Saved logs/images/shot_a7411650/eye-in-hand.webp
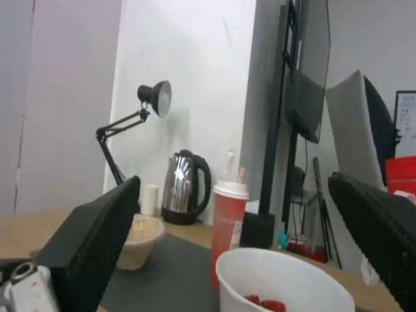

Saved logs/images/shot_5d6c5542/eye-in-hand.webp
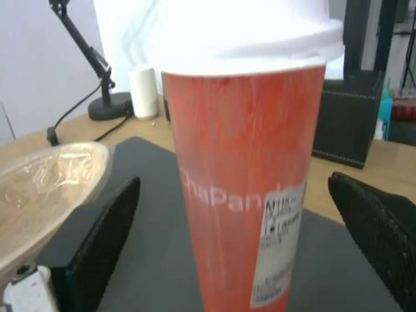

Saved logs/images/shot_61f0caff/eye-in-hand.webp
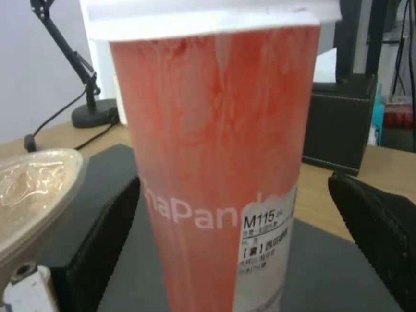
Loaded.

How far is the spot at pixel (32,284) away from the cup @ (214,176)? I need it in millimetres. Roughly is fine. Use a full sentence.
As the crow flies, the spot at pixel (32,284) to the cup @ (214,176) is 56 millimetres.
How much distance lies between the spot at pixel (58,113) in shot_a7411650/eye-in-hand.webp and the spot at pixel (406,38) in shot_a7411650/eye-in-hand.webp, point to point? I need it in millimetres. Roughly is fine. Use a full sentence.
The estimated distance from the spot at pixel (406,38) in shot_a7411650/eye-in-hand.webp to the spot at pixel (58,113) in shot_a7411650/eye-in-hand.webp is 3240 millimetres.
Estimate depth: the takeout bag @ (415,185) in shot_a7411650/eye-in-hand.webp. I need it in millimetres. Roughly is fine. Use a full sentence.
The z-distance from the camera to the takeout bag @ (415,185) in shot_a7411650/eye-in-hand.webp is 311 millimetres.
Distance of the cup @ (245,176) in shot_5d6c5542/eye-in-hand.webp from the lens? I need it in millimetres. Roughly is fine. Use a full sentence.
The camera sees the cup @ (245,176) in shot_5d6c5542/eye-in-hand.webp at a depth of 95 millimetres.
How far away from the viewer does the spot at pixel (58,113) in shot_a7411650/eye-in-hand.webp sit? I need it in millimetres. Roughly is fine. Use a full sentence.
The spot at pixel (58,113) in shot_a7411650/eye-in-hand.webp has a depth from the camera of 1265 millimetres.
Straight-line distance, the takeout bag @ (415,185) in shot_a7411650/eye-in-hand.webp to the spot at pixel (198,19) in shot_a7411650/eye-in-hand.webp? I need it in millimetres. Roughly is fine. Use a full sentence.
distance from the takeout bag @ (415,185) in shot_a7411650/eye-in-hand.webp to the spot at pixel (198,19) in shot_a7411650/eye-in-hand.webp is roughly 1050 millimetres
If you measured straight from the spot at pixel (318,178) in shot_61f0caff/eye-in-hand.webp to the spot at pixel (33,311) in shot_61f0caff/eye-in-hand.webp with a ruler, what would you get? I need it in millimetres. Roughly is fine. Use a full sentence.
The 3D distance between the spot at pixel (318,178) in shot_61f0caff/eye-in-hand.webp and the spot at pixel (33,311) in shot_61f0caff/eye-in-hand.webp comes to 360 millimetres.
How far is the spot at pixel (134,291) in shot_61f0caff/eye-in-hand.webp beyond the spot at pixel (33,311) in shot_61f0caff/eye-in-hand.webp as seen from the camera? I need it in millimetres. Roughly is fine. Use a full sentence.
The depth of the spot at pixel (134,291) in shot_61f0caff/eye-in-hand.webp exceeds that of the spot at pixel (33,311) in shot_61f0caff/eye-in-hand.webp by 168 millimetres.
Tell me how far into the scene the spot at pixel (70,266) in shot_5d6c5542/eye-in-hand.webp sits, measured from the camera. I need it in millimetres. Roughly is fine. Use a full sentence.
Judging by eye, the spot at pixel (70,266) in shot_5d6c5542/eye-in-hand.webp is 75 millimetres from the camera.
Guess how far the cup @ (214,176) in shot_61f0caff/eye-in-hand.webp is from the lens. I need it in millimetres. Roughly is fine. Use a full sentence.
The depth at the cup @ (214,176) in shot_61f0caff/eye-in-hand.webp is 72 millimetres.
